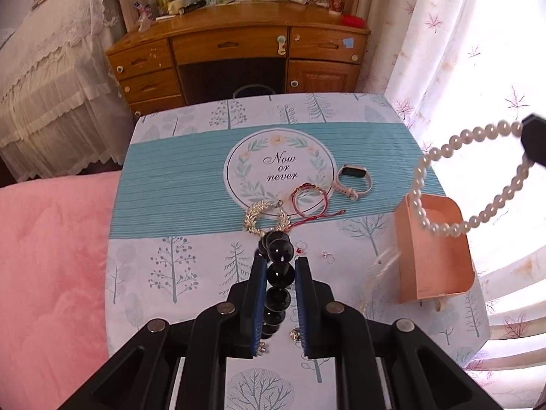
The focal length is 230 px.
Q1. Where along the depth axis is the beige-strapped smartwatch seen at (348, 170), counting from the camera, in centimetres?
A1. 39.8 cm

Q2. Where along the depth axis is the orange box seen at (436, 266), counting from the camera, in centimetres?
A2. 31.8 cm

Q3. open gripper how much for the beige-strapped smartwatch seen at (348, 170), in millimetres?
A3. 67 mm

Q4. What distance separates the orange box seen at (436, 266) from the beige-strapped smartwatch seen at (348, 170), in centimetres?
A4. 23.7 cm

